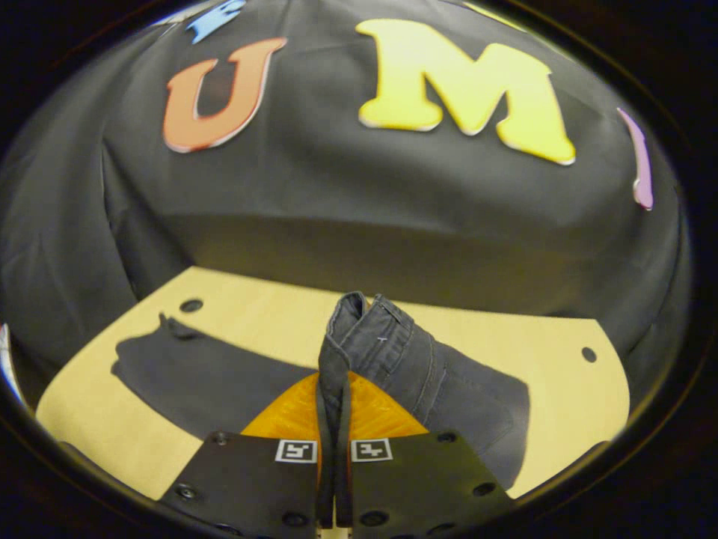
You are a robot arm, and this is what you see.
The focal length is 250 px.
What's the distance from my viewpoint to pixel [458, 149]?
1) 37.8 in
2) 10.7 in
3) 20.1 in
2) 10.7 in
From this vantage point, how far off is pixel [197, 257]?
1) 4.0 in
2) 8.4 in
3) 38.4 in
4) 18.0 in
4) 18.0 in
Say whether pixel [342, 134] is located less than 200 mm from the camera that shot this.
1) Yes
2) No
2) No
